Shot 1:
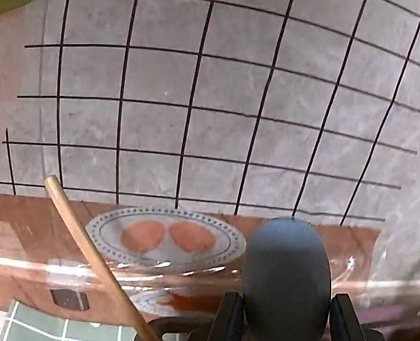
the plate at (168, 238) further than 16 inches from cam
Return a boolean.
false
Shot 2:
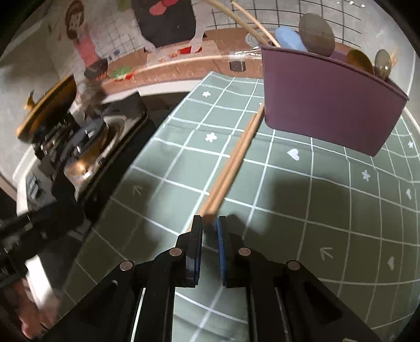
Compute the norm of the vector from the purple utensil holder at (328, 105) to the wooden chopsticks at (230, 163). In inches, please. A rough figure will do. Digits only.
5
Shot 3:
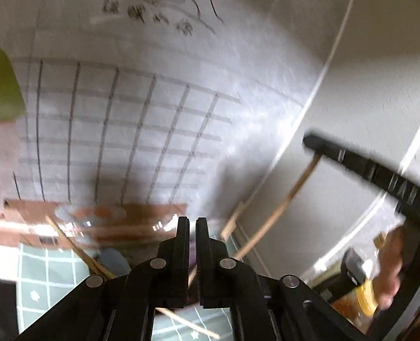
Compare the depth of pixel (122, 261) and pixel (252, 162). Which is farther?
pixel (252, 162)
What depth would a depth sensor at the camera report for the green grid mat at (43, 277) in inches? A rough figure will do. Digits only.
8
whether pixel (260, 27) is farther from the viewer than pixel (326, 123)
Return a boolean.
false
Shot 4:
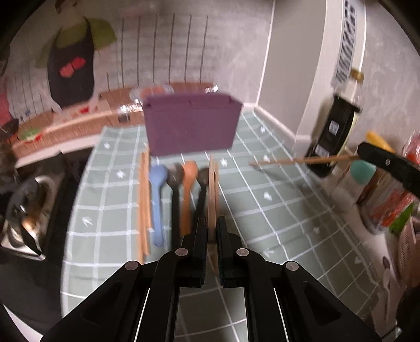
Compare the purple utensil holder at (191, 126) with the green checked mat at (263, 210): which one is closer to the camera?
green checked mat
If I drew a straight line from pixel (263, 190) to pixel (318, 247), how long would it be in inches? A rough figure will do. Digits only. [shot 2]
3
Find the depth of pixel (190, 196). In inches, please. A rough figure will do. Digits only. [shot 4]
10
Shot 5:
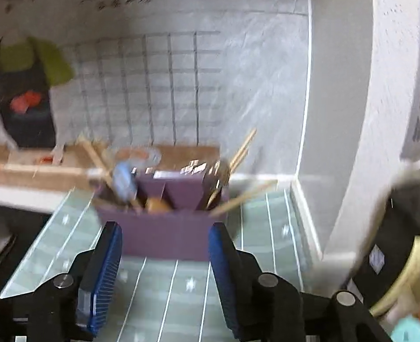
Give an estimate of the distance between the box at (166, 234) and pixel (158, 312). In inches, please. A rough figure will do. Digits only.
4
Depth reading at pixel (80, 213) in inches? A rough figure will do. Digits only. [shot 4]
8
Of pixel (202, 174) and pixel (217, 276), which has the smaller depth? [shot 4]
pixel (217, 276)
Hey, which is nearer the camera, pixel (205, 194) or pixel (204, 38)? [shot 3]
pixel (204, 38)
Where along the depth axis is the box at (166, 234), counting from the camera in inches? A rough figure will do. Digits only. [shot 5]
14
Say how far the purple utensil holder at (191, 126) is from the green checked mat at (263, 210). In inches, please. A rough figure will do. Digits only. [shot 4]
8
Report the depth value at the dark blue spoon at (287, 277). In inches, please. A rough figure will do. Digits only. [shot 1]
4
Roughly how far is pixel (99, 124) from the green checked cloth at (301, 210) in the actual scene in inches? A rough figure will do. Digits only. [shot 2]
13
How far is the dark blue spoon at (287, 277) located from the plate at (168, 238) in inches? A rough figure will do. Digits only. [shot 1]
5
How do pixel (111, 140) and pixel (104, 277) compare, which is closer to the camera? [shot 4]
pixel (104, 277)
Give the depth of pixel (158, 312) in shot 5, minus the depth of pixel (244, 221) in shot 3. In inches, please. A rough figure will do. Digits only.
-5
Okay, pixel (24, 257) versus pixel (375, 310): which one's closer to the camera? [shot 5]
pixel (375, 310)
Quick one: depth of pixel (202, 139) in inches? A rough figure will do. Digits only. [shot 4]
12
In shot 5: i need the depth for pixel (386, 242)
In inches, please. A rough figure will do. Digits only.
9
